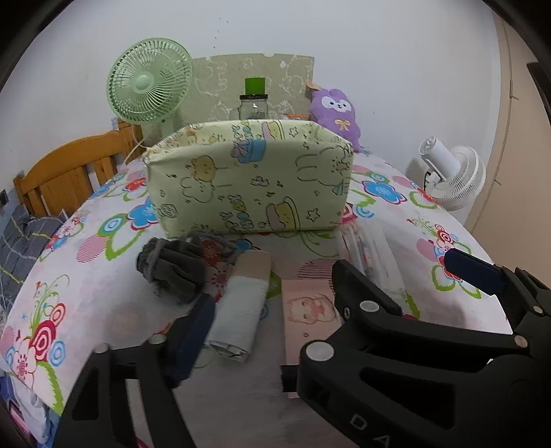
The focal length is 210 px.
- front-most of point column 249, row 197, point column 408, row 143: Point column 249, row 197.
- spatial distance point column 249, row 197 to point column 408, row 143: 0.802 m.
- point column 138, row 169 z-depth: 0.416 m.
